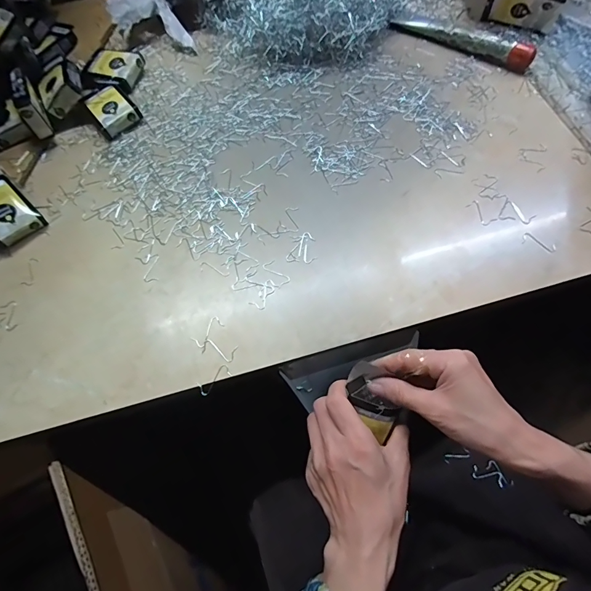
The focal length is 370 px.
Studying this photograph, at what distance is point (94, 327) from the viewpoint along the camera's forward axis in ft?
1.289

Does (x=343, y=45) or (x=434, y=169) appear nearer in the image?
(x=434, y=169)

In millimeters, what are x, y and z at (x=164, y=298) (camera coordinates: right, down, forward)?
(-143, 4, 405)

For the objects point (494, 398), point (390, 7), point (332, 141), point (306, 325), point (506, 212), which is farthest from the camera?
point (390, 7)

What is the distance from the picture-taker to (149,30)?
0.593 metres

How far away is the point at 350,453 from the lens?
0.301 metres

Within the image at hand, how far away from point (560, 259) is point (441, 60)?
1.098 feet

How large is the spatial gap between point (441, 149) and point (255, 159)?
0.234m

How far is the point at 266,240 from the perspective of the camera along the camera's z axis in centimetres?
42.9

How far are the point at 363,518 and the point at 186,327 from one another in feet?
0.786

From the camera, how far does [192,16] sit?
595 mm

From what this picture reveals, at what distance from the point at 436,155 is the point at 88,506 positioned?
1.840 feet

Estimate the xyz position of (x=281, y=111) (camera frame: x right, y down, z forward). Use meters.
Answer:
(-0.020, -0.251, 0.508)

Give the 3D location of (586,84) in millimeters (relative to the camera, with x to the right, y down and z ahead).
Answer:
(395, -286, 504)

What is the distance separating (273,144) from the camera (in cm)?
48.6

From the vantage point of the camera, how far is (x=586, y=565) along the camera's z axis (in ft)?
1.148

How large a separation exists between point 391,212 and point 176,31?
429 mm

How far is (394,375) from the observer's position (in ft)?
1.086

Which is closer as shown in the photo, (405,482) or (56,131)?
(405,482)

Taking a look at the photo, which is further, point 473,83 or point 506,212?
point 473,83

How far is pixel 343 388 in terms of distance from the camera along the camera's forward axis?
331mm

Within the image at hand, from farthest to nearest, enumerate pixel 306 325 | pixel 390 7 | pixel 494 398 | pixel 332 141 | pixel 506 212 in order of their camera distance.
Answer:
pixel 390 7 → pixel 332 141 → pixel 506 212 → pixel 306 325 → pixel 494 398

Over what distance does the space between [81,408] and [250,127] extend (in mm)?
391
